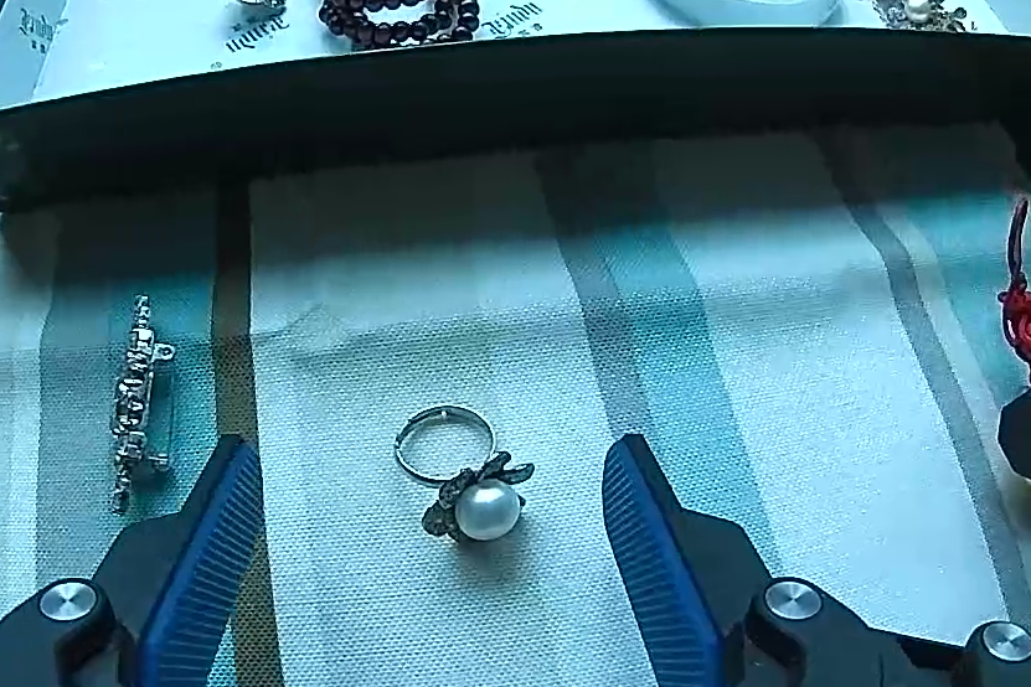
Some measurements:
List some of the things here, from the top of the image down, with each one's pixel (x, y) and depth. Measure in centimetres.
silver brooch: [134, 460], 13.3 cm
pearl ring: [483, 505], 12.2 cm

